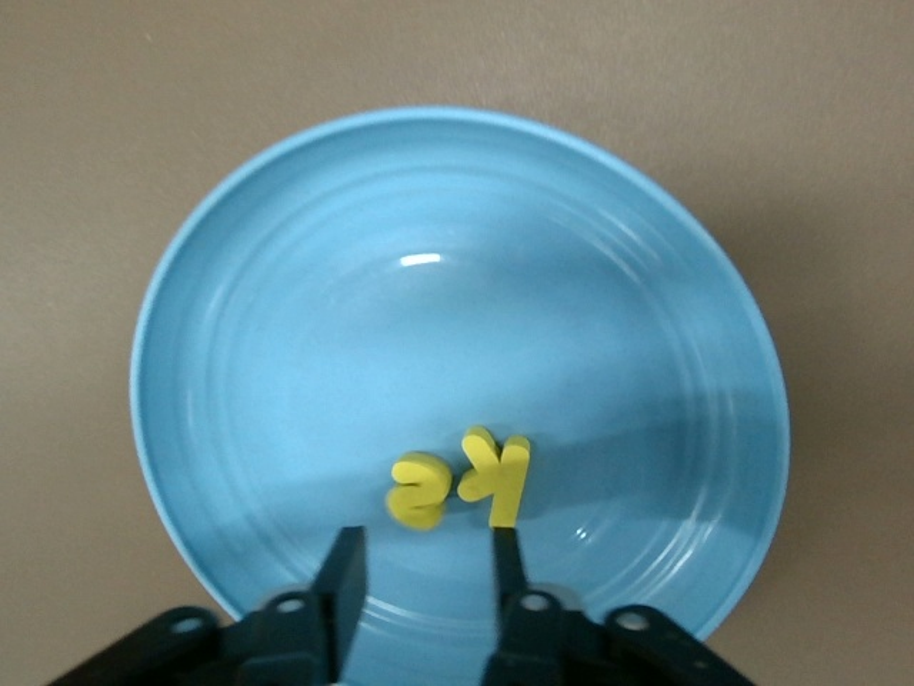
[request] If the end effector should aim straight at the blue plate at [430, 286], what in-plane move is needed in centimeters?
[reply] 0.1 cm to the right, then 8.1 cm up
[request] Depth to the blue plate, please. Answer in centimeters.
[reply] approximately 17.0 cm
